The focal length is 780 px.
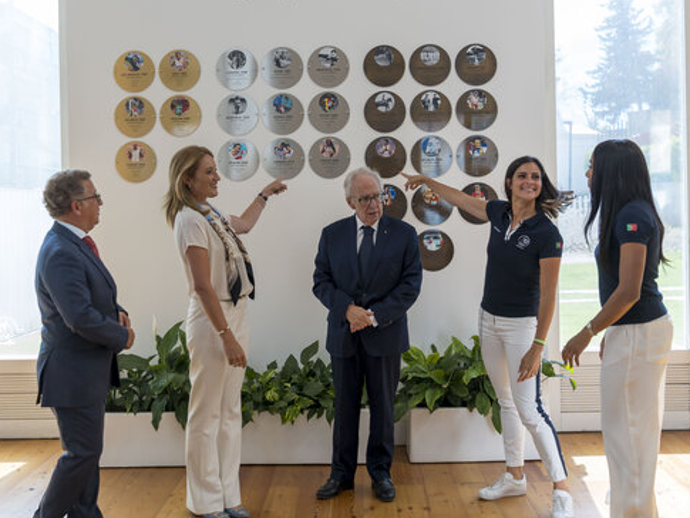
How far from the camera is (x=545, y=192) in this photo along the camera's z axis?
3561mm

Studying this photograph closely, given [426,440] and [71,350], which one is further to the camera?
[426,440]

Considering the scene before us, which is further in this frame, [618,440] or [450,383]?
[450,383]

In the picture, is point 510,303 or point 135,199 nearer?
point 510,303

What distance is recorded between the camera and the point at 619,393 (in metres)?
2.86

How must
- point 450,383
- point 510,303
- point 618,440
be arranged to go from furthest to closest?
point 450,383 > point 510,303 > point 618,440

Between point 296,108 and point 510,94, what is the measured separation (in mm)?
1294

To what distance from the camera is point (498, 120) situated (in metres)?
4.74

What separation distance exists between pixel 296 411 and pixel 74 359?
5.12ft

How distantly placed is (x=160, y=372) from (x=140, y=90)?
1.71 m

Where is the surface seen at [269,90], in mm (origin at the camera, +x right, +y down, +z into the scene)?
(-458, -1024, 4754)

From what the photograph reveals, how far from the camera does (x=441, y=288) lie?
475 centimetres

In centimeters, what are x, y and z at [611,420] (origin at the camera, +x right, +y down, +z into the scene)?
(99, 60, 291)

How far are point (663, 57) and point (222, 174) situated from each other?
2889 mm

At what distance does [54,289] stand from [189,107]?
81.2 inches

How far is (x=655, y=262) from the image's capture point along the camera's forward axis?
283 cm

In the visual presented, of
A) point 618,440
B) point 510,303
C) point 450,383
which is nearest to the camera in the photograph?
point 618,440

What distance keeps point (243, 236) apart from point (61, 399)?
6.36 feet

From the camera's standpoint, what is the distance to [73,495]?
122 inches

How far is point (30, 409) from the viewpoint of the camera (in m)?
4.98

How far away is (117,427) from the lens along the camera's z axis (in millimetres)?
4391

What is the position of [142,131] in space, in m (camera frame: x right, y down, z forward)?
(-1.23, -0.78, 4.77)

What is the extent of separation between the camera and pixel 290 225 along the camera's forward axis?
475 cm
